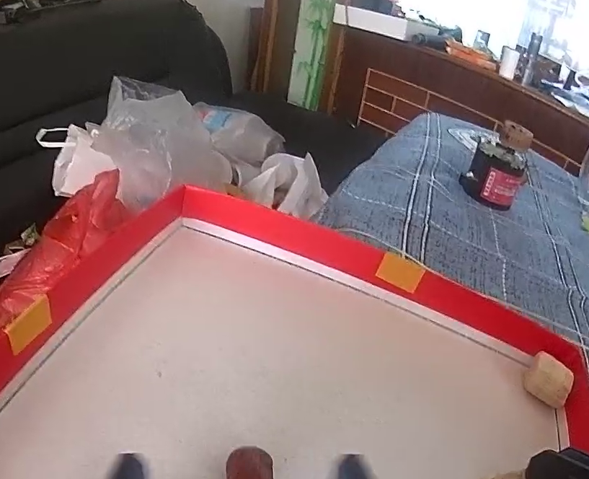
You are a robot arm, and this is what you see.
which farther the point at (530, 425) or the point at (77, 154) - The point at (77, 154)
which farther the point at (56, 328) or the point at (525, 126) - The point at (525, 126)
which farther the point at (442, 317) or the point at (306, 402) - The point at (442, 317)
the point at (56, 328)–the point at (306, 402) distance - 4.3 inches
the point at (564, 363) depth (from camera) - 8.8 inches
distance from the point at (77, 154) to the point at (530, 425) - 28.9 inches
